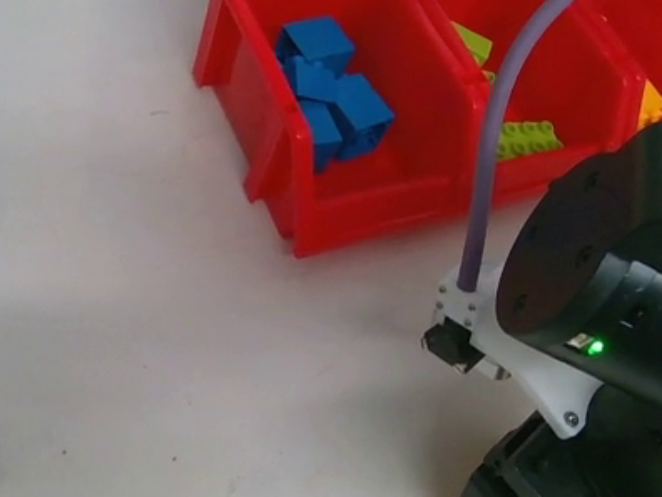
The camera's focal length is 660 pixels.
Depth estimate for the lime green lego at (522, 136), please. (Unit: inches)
approximately 17.3 inches
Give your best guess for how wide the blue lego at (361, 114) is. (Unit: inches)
approximately 1.5 inches
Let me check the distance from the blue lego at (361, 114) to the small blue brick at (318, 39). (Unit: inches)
approximately 2.4 inches
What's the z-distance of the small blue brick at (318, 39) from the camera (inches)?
approximately 16.3 inches
